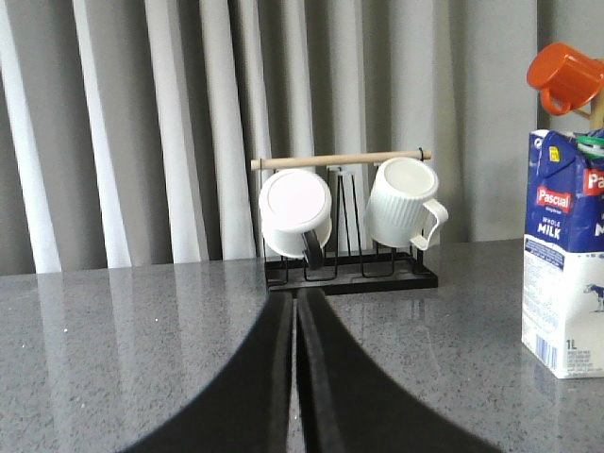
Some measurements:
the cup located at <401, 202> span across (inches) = 3.8
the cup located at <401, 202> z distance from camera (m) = 0.559
